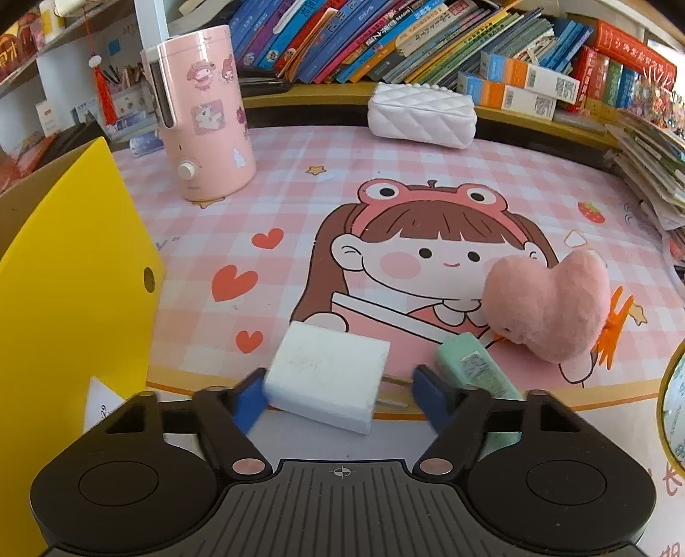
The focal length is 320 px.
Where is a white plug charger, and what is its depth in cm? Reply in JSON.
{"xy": [328, 381], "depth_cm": 13.7}
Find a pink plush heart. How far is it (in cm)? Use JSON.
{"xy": [548, 302], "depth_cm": 13.7}
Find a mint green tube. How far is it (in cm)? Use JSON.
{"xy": [475, 369], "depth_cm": 14.4}
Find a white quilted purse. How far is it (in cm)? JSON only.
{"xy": [422, 114], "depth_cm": 29.9}
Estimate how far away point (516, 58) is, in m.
0.32
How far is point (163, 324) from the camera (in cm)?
19.0
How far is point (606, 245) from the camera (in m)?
0.23
